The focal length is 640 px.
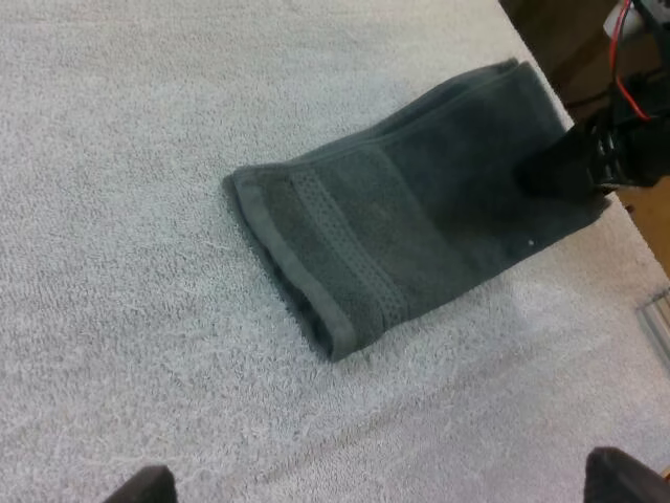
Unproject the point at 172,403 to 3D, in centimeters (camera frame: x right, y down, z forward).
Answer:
(-8.7, 6.9, 31.5)

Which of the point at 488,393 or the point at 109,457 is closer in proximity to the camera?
the point at 109,457

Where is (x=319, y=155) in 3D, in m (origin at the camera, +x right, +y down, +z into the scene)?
(-0.018, -0.069, 0.411)

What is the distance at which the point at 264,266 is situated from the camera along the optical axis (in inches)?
14.66

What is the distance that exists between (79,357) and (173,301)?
55mm

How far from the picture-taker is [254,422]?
0.333 meters

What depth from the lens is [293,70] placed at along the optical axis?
0.457 metres

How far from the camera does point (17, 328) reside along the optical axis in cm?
29.6

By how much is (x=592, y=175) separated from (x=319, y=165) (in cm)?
17.1

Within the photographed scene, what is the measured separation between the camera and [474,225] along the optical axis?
1.487ft

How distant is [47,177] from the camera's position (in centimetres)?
33.3

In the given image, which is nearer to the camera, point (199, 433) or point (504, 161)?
point (199, 433)

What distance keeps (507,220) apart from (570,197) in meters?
0.046

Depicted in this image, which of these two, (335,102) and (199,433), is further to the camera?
(335,102)

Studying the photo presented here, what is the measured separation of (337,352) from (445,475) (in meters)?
0.105

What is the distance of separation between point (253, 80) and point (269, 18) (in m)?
0.063

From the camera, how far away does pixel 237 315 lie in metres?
0.354

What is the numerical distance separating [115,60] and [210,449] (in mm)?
234

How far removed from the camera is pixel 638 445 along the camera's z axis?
475 mm

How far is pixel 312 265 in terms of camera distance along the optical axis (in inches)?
14.52

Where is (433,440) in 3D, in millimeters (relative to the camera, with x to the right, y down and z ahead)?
(52, 107, 387)
